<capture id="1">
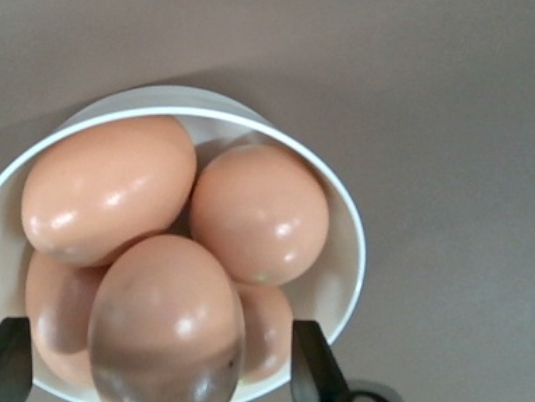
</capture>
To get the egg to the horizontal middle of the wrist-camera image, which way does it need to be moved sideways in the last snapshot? right
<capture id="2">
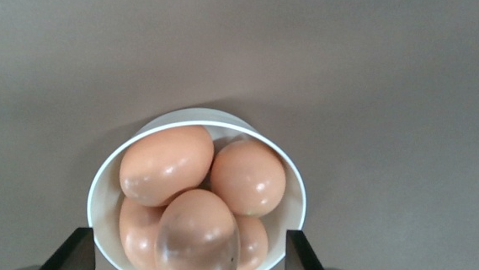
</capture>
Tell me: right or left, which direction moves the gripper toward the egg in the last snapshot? left
